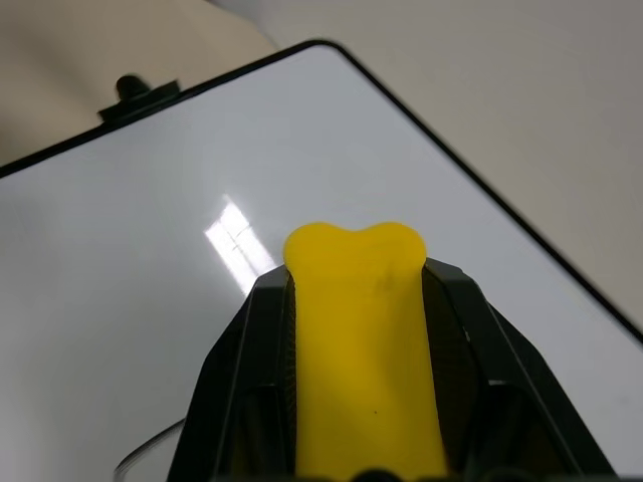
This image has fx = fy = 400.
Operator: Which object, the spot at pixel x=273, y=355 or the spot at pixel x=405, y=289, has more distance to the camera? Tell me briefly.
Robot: the spot at pixel x=405, y=289
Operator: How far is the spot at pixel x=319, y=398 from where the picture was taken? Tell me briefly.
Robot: Estimated at 7.8 cm.
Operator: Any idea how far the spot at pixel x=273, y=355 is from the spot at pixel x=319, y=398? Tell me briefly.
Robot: About 2.1 cm.
